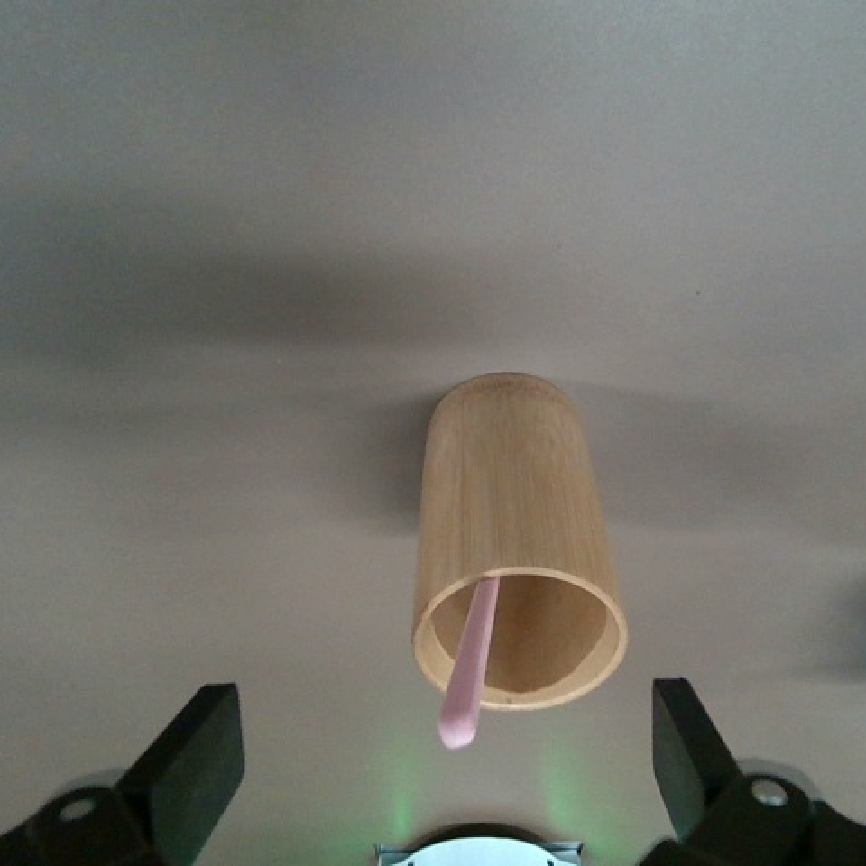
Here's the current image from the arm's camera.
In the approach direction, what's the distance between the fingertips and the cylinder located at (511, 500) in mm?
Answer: 106
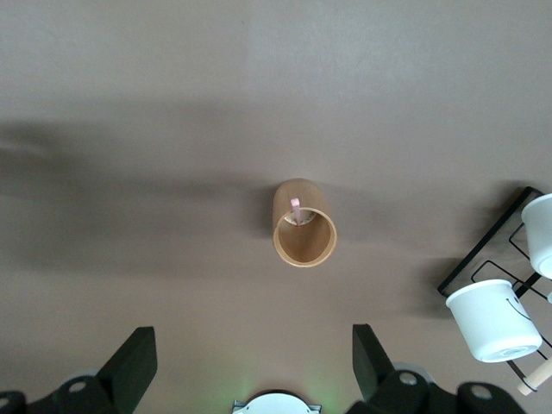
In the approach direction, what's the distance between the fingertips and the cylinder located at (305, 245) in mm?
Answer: 299
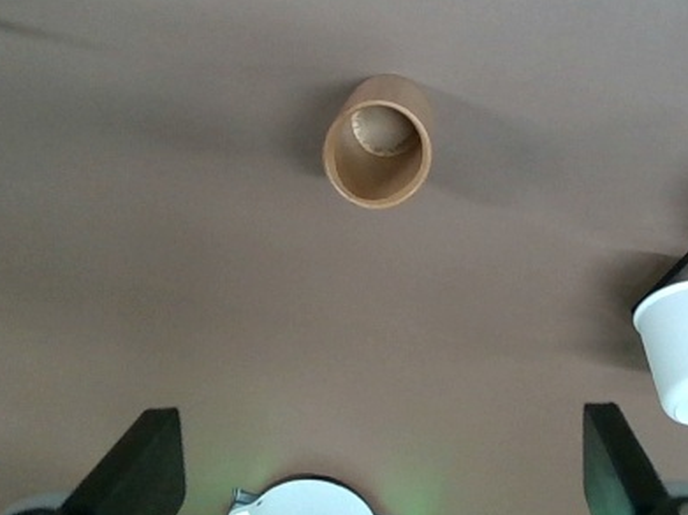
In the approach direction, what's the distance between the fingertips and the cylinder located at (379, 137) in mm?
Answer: 429
